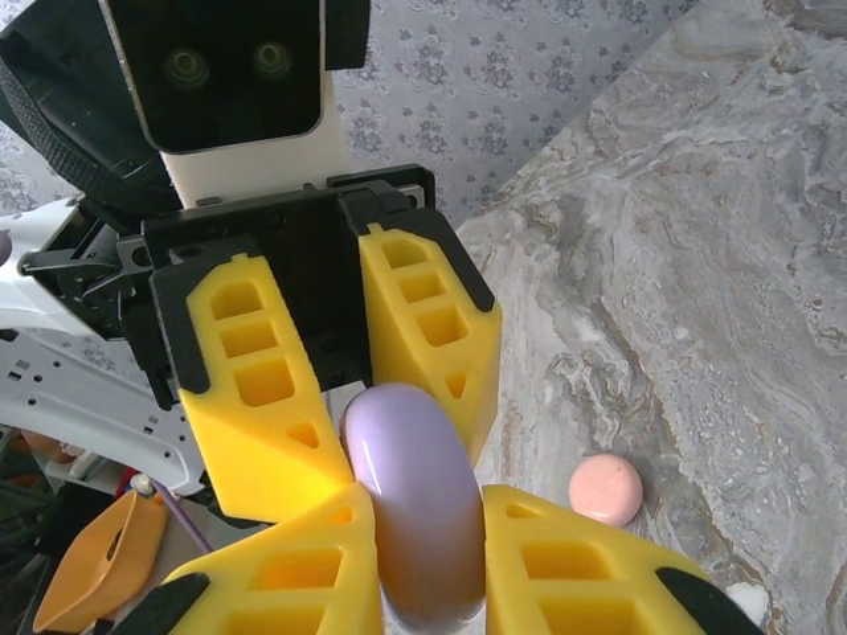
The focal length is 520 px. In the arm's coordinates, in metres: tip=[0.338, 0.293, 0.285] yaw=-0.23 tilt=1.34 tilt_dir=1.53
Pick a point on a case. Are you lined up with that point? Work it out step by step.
Case: pixel (404, 463)
Where the gripper would land if lowered straight down: (431, 513)
Error right in the picture ≈ 0.007 m (measured in the arm's xy plane; from this camera angle, the point appears left of the landing spot)
Error up in the picture ≈ 0.002 m
Picture right, in the arm's axes = (cos(yaw), sin(yaw)) = (cos(-0.23), sin(-0.23)) = (0.974, -0.228)
Picture up, in the arm's axes = (-sin(yaw), cos(yaw)) = (0.228, 0.974)
Move = error right * picture right + error up * picture up = 0.007 * (0.974, -0.228) + 0.002 * (0.228, 0.974) = (0.007, 0.000) m
Target = tip + move = (0.338, 0.293) + (0.007, 0.000) = (0.345, 0.293) m
Distance to move = sqrt(0.007^2 + 0.000^2) = 0.007 m
Lined up (within 0.02 m)? 0.007 < 0.02, so yes
